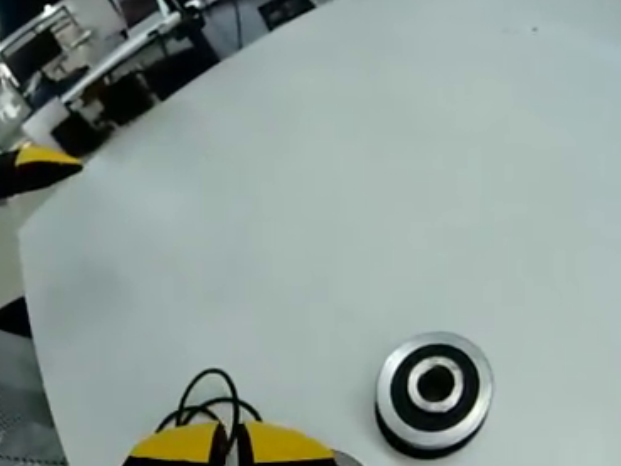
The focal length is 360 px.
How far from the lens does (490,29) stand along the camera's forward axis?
35.2 cm

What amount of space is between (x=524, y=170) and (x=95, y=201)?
39.7cm

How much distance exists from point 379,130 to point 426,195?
8.3 centimetres

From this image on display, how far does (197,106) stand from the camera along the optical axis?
430 mm

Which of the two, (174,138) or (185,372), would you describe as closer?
(185,372)

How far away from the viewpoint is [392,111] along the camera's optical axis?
0.268 meters

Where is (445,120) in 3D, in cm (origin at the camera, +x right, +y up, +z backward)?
(10.2, 8.1, -24.1)

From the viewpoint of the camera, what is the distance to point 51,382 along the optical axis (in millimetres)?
172

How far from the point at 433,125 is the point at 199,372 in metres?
0.220

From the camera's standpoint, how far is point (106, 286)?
0.223 m

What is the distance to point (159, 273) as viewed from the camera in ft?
0.711

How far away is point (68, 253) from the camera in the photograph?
28.0cm

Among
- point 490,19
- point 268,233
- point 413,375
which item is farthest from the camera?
point 490,19

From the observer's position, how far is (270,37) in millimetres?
597

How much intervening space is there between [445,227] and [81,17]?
547.8 cm

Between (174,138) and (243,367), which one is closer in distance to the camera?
(243,367)

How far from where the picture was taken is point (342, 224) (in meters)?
0.199

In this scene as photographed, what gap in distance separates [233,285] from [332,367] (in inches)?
3.03

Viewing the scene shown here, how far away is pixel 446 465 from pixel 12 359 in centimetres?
29.9

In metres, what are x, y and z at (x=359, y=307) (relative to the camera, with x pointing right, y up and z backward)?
(0.023, -0.033, -0.159)

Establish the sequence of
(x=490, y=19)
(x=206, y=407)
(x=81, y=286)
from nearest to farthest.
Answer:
1. (x=206, y=407)
2. (x=81, y=286)
3. (x=490, y=19)

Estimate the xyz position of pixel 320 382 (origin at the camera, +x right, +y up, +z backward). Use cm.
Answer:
(0.6, -6.1, -13.8)

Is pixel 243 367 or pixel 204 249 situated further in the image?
pixel 204 249
